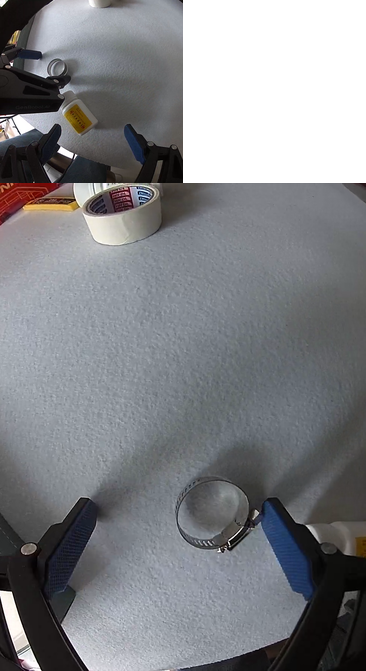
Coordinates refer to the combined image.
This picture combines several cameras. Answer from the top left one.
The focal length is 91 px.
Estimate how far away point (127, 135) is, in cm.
9.5
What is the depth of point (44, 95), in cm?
9.1
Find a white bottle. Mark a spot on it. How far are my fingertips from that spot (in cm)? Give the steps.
Where the fingertips would meet: pixel (93, 125), depth ≈ 12.9 cm
White bottle: pixel (79, 112), depth ≈ 12.7 cm
Ahead = object depth - fingertip depth = 12.7 - 12.9 = -0.2 cm
Right of the fingertips ≈ -2.0 cm
Down from the fingertips ≈ -1.8 cm
Distance = sqrt(ahead^2 + right^2 + down^2) = sqrt((-0.2)^2 + (-2.0)^2 + (-1.8)^2) = 2.7 cm
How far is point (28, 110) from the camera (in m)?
0.075
